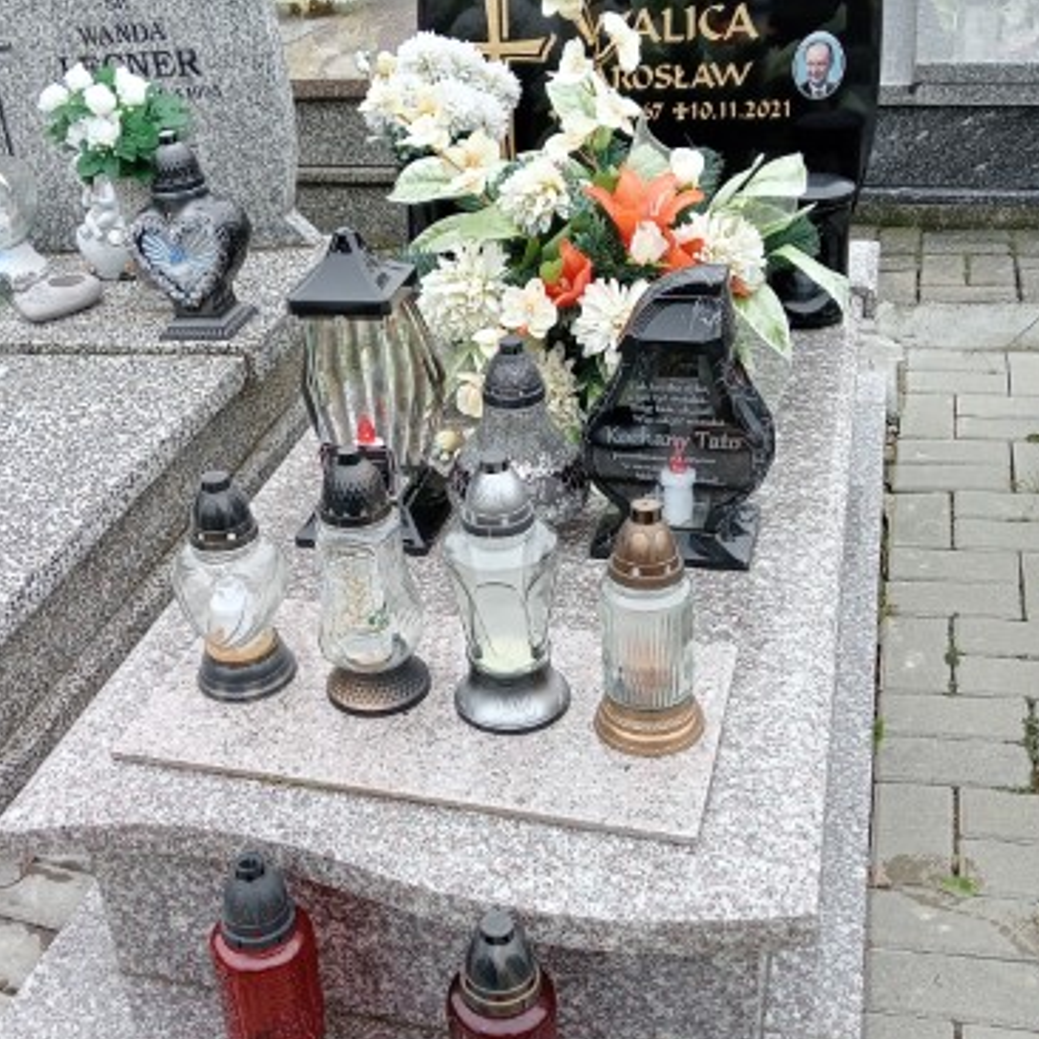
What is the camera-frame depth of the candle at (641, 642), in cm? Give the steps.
Edges: (649, 496), (648, 756)
True span across the view ≈ 27.7 cm
Apparent span = √((649 − 648)² + (756 − 496)²) = 260 px
Focal length ≈ 1470 px
Distance from the camera = focal length × true span ÷ apparent span = 1470 × 27.7 ÷ 260 = 156.6 cm
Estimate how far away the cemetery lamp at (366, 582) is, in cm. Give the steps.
Edges: (344, 450), (383, 716)
True span across the view ≈ 30.6 cm
Apparent span = √((383 − 344)² + (716 − 450)²) = 269 px
Distance from the camera = focal length × true span ÷ apparent span = 1470 × 30.6 ÷ 269 = 167.2 cm
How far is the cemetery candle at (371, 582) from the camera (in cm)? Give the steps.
Edges: (344, 450), (383, 716)
True span across the view ≈ 30.6 cm
Apparent span = √((383 − 344)² + (716 − 450)²) = 269 px
Distance from the camera = focal length × true span ÷ apparent span = 1470 × 30.6 ÷ 269 = 167.2 cm
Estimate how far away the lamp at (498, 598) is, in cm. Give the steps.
Edges: (491, 462), (515, 735)
True span across the view ≈ 30.3 cm
Apparent span = √((515 − 491)² + (735 − 462)²) = 274 px
Distance from the camera = focal length × true span ÷ apparent span = 1470 × 30.3 ÷ 274 = 162.6 cm
